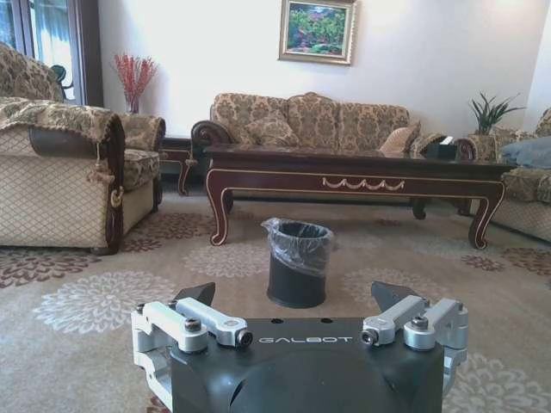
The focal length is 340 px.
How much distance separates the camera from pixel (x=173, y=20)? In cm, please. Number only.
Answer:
339.1
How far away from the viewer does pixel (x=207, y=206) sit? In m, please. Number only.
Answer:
2.643
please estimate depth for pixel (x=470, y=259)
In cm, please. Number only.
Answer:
181.4
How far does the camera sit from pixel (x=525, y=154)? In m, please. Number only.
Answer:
2.343
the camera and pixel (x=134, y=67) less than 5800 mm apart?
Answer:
Yes.
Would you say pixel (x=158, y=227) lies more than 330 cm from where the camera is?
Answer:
No.
